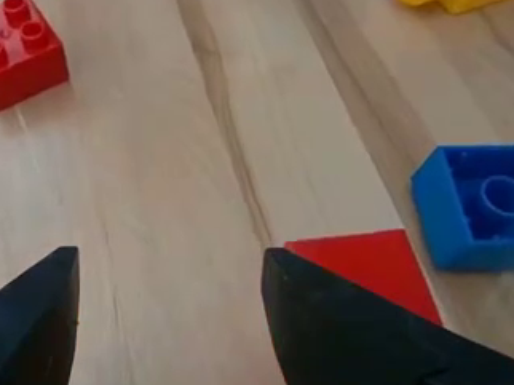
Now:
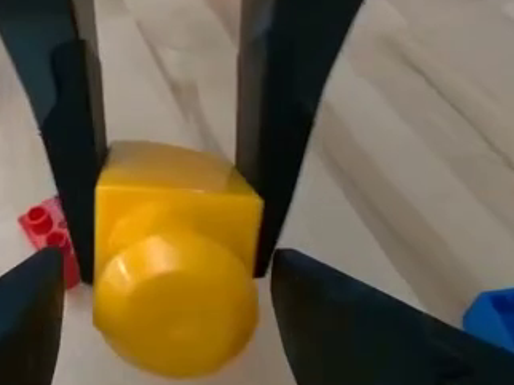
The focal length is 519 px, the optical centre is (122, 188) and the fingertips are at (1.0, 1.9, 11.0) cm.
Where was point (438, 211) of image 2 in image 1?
[411, 74]
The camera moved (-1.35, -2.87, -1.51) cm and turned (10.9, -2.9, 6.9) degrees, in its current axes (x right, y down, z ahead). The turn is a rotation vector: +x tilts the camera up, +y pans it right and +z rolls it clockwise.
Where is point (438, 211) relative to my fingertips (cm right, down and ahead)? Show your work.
In image 1: (411, 74)
Lens distortion: small
Corrected for the turn = (411, 74) rotated by (-10.9, 2.9, -6.9) degrees = (427, 137)
Parallax in y = 137 - 211 = -74 px
Pixels from centre = 137 - 188 = -51 px
Depth = (focal length * move down - pixels from centre * move ahead) / parallax = (519 * (-2.87) - (-51) * (-1.51)) / (-74) = (-1489.53 - 77.01) / (-74) = -1566.54 / (-74) = 21.2 cm
Right of the camera = (x - centre x) * depth / focal length = (438 - 122) * 21.2 / 519 = 12.9 cm
Down from the camera = (y - centre y) * depth / focal length = (211 - 188) * 21.2 / 519 = 0.9 cm
From the fingertips = (right, down, depth) - fingertips = (12.9, 0.9, 21.2) - (1.0, 1.9, 11.0) = (11.9, -1.0, 10.2) cm
Between the fingers? no
